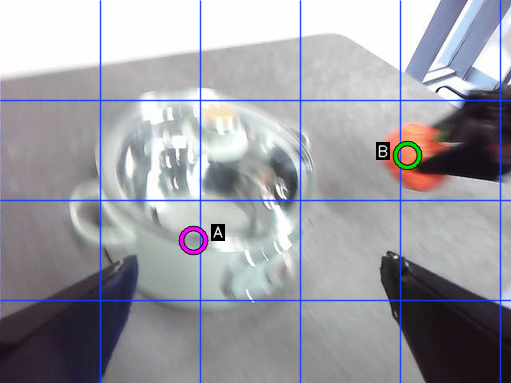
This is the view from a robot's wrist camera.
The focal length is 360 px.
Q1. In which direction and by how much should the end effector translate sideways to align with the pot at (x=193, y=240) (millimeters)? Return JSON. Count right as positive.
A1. {"right_mm": -62}

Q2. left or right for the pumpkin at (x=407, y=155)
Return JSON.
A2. {"result": "right"}

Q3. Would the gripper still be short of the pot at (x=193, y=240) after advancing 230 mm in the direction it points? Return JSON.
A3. {"result": false}

